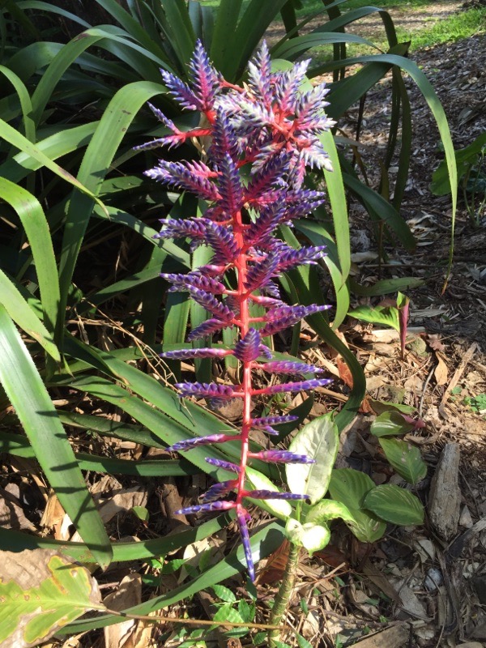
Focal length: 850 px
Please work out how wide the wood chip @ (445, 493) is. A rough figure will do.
4 cm
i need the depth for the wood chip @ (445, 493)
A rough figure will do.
111 cm
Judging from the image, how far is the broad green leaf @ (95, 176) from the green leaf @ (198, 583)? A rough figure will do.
48 cm
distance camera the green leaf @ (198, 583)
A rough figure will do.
95 cm
